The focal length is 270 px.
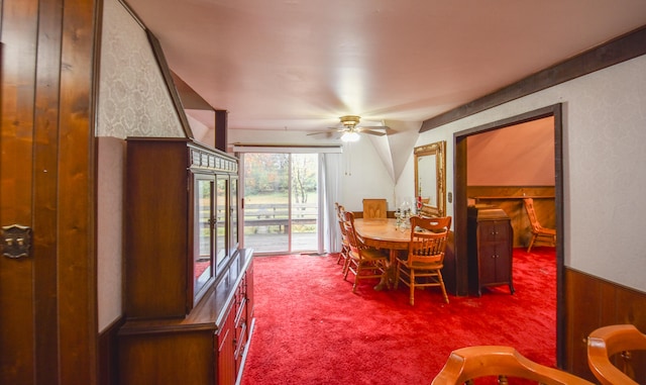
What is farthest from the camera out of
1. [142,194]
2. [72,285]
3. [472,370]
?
[142,194]

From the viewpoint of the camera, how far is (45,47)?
3.36 ft

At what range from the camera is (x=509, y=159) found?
14.5ft

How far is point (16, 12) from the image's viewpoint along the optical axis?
1018 millimetres

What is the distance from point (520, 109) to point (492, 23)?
1281 mm

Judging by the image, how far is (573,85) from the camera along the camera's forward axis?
1909mm

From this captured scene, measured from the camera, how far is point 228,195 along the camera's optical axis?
2062mm

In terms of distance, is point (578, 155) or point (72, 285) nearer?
point (72, 285)

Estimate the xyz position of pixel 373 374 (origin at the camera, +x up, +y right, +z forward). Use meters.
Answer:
(-1.30, 0.36, 1.95)

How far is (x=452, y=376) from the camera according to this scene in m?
0.81

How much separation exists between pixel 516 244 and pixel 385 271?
3.52m

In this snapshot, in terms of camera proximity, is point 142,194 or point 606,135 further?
point 606,135

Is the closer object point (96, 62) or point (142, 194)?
point (96, 62)

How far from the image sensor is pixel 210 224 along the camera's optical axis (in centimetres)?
163

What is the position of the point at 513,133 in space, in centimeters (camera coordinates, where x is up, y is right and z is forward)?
(83, 268, 386)

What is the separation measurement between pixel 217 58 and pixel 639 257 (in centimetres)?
284

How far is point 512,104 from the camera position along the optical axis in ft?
8.11

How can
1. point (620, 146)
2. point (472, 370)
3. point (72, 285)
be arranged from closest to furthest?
1. point (472, 370)
2. point (72, 285)
3. point (620, 146)

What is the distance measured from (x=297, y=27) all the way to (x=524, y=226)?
5.81 meters

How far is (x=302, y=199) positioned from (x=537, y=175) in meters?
4.32

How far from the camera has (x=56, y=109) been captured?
3.36 feet

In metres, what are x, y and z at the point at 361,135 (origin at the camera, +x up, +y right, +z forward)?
(1.06, 0.73, 5.14)

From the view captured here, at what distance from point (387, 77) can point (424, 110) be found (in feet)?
4.48
